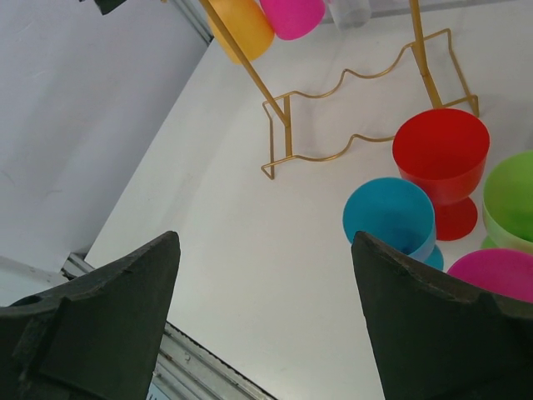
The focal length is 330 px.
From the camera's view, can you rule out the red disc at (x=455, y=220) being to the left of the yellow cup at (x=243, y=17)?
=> Yes
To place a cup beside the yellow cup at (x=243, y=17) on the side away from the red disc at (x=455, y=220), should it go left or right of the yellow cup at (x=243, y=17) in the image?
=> Left
